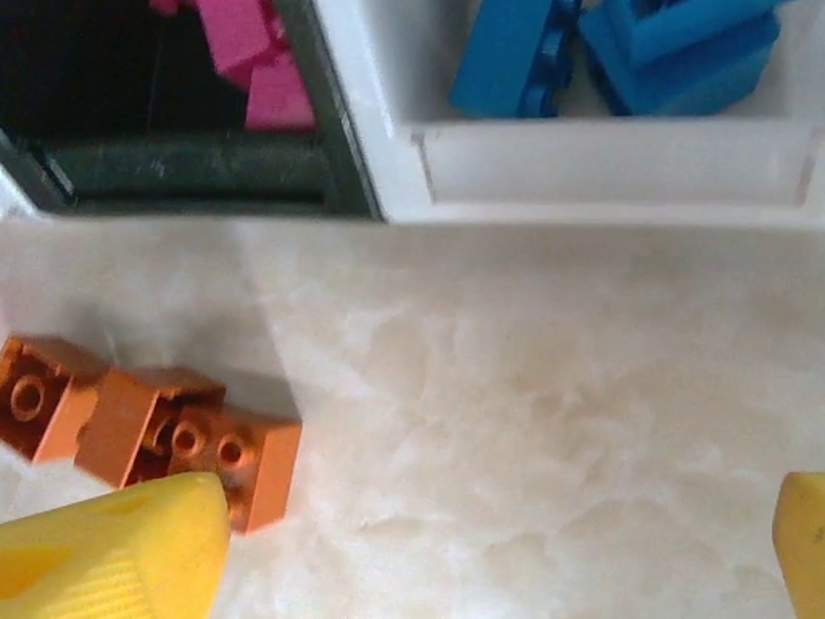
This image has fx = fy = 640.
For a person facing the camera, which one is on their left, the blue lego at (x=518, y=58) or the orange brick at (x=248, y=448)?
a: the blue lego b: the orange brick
a
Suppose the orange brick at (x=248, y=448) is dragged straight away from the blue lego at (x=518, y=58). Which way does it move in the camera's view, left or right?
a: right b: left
b
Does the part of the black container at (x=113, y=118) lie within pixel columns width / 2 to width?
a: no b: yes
a
